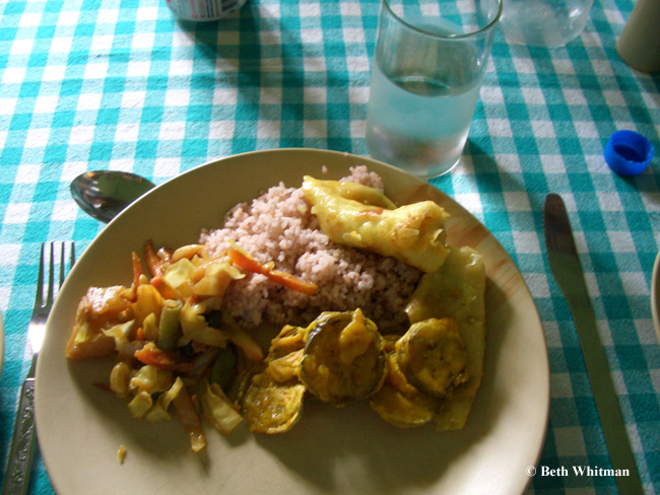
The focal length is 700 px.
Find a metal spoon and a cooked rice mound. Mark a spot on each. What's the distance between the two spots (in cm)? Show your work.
Metal spoon: at (108, 192), depth ≈ 40.7 cm
Cooked rice mound: at (308, 262), depth ≈ 35.7 cm
Offset in the image plane ≈ 12.4 cm
Depth offset = 40.7 − 35.7 = 5.0 cm
Distance = √(offset in the image plane² + depth offset²) = √(12.4² + 5.0²) = 13.4 cm
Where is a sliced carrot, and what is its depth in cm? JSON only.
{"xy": [271, 273], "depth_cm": 35.5}
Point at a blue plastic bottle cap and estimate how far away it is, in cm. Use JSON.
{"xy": [628, 152], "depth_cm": 45.0}
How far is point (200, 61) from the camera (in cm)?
49.3
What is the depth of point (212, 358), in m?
0.339
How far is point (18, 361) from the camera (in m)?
0.366
